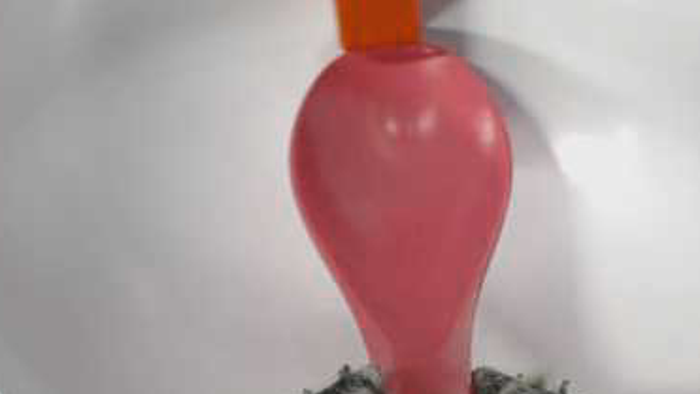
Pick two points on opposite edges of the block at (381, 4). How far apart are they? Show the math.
Physical size: about 1.4 cm
Edge pixels: (335, 8), (420, 2)
Size in the image = sqrt((420 - 335)^2 + (8 - 2)^2) = 85 px
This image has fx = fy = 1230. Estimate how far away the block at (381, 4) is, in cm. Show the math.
Distance = focal length * physical size / size in the image = 1230 * 1.4 / 85 = 20.3 cm
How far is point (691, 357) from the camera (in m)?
0.20
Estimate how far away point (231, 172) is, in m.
0.23
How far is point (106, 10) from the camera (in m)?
0.21
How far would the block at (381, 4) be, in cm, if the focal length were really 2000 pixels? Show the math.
Distance = focal length * physical size / size in the image = 2000 * 1.4 / 85 = 32.9 cm
